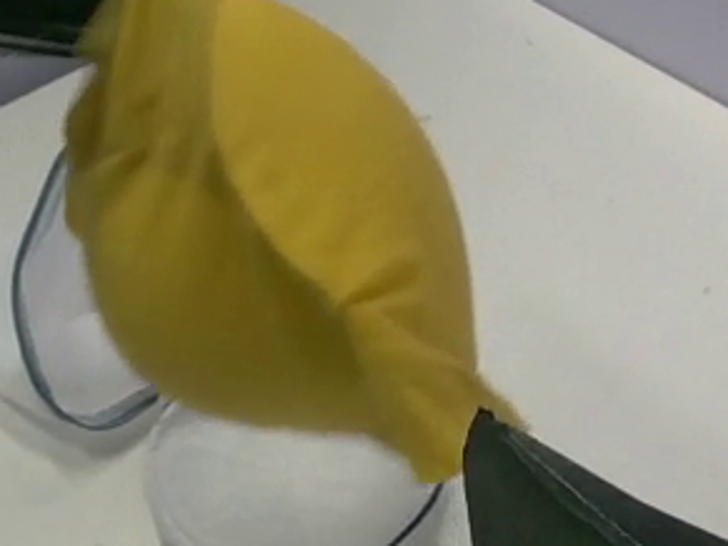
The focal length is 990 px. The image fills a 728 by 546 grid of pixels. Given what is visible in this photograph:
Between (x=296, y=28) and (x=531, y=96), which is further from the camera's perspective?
(x=531, y=96)

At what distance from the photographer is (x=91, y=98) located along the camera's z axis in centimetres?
23.7

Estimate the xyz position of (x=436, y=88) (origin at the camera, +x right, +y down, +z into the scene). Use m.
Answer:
(0.053, -0.142, 0.786)

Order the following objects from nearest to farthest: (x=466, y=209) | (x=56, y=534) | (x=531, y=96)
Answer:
1. (x=56, y=534)
2. (x=466, y=209)
3. (x=531, y=96)

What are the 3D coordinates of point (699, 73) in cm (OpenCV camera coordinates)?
(24.0, -14.4, 76.3)

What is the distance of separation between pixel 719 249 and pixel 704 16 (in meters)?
0.18

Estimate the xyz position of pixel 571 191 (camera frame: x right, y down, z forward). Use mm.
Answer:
(138, -54, 700)

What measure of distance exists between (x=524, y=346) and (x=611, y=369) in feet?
0.17

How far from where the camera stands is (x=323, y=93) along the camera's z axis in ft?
0.72

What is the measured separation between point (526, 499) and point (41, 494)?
48.1cm

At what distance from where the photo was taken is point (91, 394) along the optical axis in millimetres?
555

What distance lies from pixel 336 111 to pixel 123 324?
7.6cm

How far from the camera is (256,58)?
0.22 meters

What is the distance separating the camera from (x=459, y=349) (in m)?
0.22

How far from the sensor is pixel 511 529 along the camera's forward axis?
0.13 metres

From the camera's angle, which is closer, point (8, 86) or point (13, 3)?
point (13, 3)

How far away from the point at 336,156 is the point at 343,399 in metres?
0.06

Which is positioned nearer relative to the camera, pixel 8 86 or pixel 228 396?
pixel 228 396

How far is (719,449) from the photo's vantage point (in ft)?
1.83

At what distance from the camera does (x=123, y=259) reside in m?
0.24

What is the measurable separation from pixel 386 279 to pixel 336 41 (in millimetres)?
59

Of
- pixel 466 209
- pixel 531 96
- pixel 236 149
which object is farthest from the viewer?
pixel 531 96

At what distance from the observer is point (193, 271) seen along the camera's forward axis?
8.89 inches
